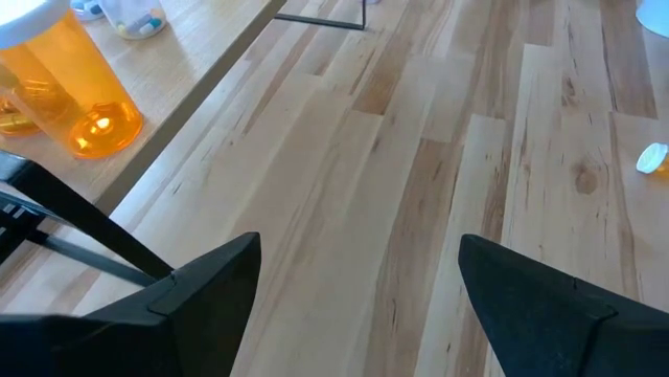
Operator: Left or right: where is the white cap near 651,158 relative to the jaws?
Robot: right
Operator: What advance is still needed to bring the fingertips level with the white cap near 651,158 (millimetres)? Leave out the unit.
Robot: 196
